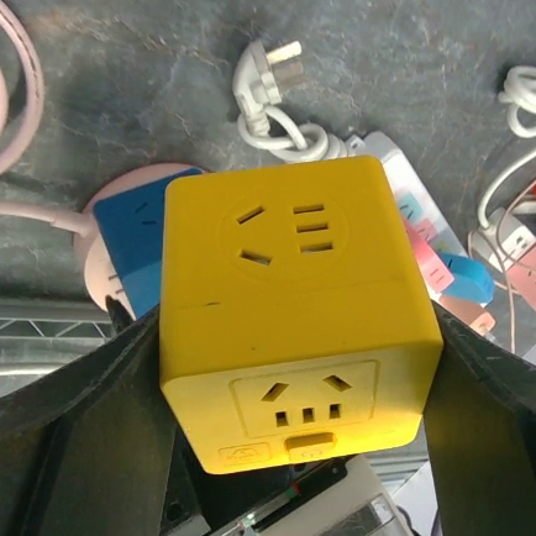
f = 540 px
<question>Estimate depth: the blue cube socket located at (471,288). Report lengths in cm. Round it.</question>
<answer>Somewhere near 43cm.</answer>
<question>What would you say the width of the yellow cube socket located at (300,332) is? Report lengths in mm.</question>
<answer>Just about 58mm.</answer>
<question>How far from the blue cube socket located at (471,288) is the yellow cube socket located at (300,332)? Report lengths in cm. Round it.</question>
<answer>I'd say 34cm.</answer>
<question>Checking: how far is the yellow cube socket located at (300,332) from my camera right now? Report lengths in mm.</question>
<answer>113mm.</answer>
